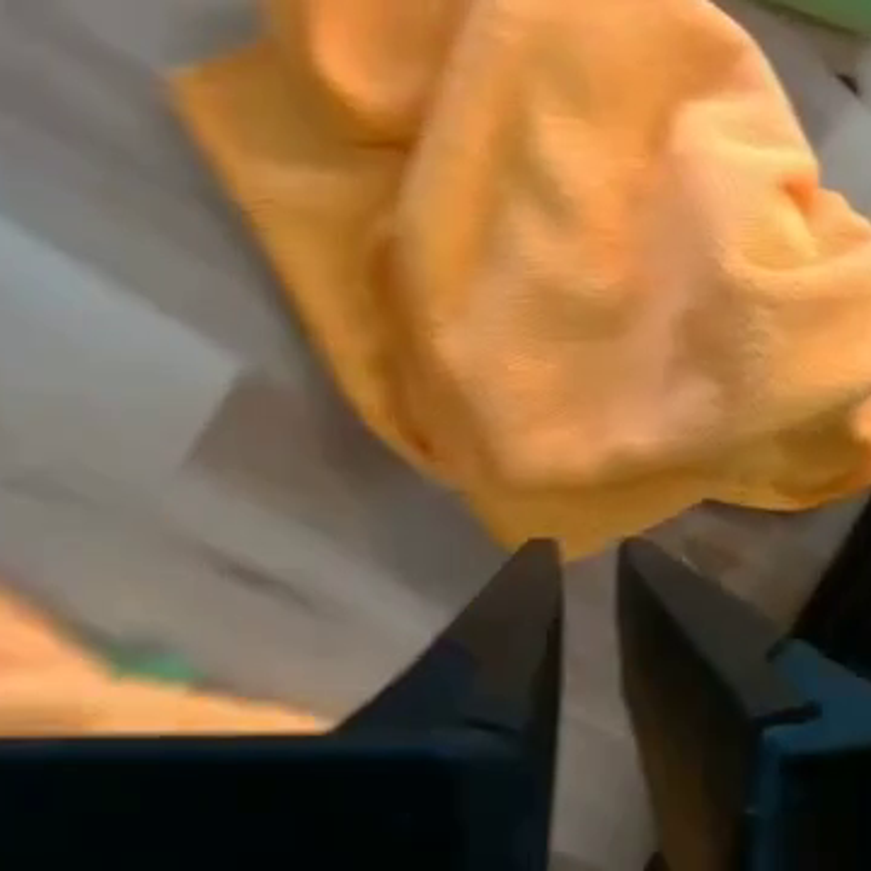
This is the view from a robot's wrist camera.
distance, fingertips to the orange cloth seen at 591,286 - 10.8 centimetres
